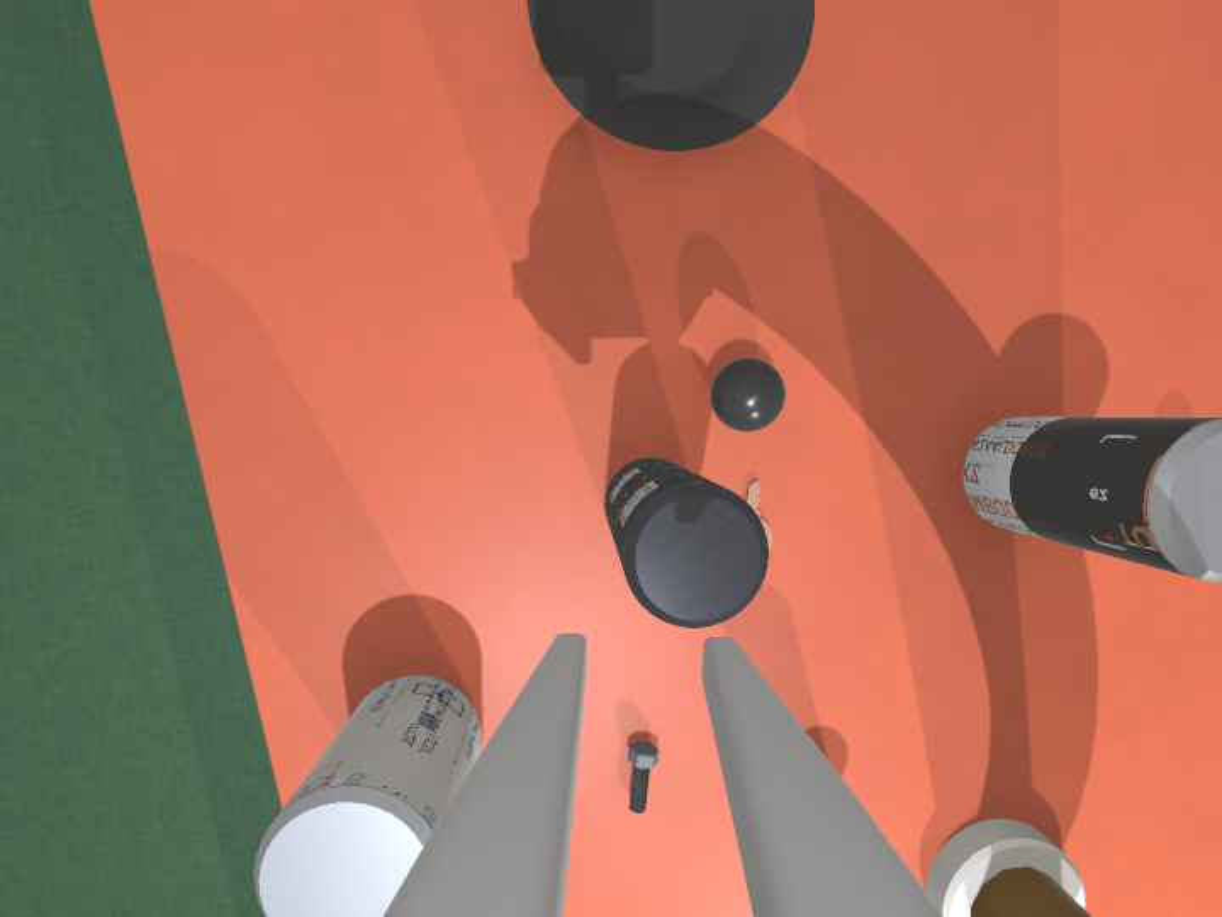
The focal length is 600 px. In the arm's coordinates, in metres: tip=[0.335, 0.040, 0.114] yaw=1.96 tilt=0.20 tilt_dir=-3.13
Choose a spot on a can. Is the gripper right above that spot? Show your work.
Can: at (684, 544)
Going straight down, the gripper lands at: (604, 521)
Error right in the image: about 0.020 m
Error up in the image: about 0.015 m (as if seen from straight overhead; perspective puts the point's pixel below the landing spot)
Image right, in the arm's axes = (cos(yaw), sin(yaw)) = (cos(1.96), sin(1.96)) = (-0.379, 0.925)
Image up, in the arm's axes = (-sin(yaw), cos(yaw)) = (-0.925, -0.379)
Move = error right * image right + error up * image up = 0.020 * (-0.379, 0.925) + 0.015 * (-0.925, -0.379) = (-0.021, 0.013) m
Target = tip + move = (0.335, 0.040) + (-0.021, 0.013) = (0.314, 0.053) m
Length of the move = sqrt((-0.021)^2 + 0.013^2) = 0.025 m
Lined up (within 0.02 m)? 0.025 >= 0.02, so no
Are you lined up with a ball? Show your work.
Ball: at (747, 394)
Going straight down, the gripper lands at: (604, 521)
Error right in the image: about 0.069 m
Error up in the image: about 0.072 m
Image right, in the arm's axes = (cos(yaw), sin(yaw)) = (cos(1.96), sin(1.96)) = (-0.379, 0.925)
Image up, in the arm's axes = (-sin(yaw), cos(yaw)) = (-0.925, -0.379)
Move = error right * image right + error up * image up = 0.069 * (-0.379, 0.925) + 0.072 * (-0.925, -0.379) = (-0.093, 0.037) m
Target = tip + move = (0.335, 0.040) + (-0.093, 0.037) = (0.242, 0.077) m
Length of the move = sqrt((-0.093)^2 + 0.037^2) = 0.100 m
Lined up (within 0.02 m)? 0.100 >= 0.02, so no
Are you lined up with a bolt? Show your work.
Bolt: at (640, 763)
Going straight down, the gripper lands at: (604, 521)
Error right in the image: about 0.021 m
Error up in the image: about -0.135 m
Image right, in the arm's axes = (cos(yaw), sin(yaw)) = (cos(1.96), sin(1.96)) = (-0.379, 0.925)
Image up, in the arm's axes = (-sin(yaw), cos(yaw)) = (-0.925, -0.379)
Move = error right * image right + error up * image up = 0.021 * (-0.379, 0.925) + (-0.135) * (-0.925, -0.379) = (0.117, 0.071) m
Target = tip + move = (0.335, 0.040) + (0.117, 0.071) = (0.452, 0.111) m
Length of the move = sqrt(0.117^2 + 0.071^2) = 0.137 m
Lined up (within 0.02 m)? 0.137 >= 0.02, so no
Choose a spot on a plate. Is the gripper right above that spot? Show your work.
Plate: at (672, 63)
Going straight down, the gripper lands at: (604, 521)
Error right in the image: about 0.032 m
Error up in the image: about 0.250 m
Image right, in the arm's axes = (cos(yaw), sin(yaw)) = (cos(1.96), sin(1.96)) = (-0.379, 0.925)
Image up, in the arm's axes = (-sin(yaw), cos(yaw)) = (-0.925, -0.379)
Move = error right * image right + error up * image up = 0.032 * (-0.379, 0.925) + 0.250 * (-0.925, -0.379) = (-0.243, -0.065) m
Target = tip + move = (0.335, 0.040) + (-0.243, -0.065) = (0.092, -0.025) m
Length of the move = sqrt((-0.243)^2 + (-0.065)^2) = 0.252 m
Lined up (within 0.02 m)? 0.252 >= 0.02, so no
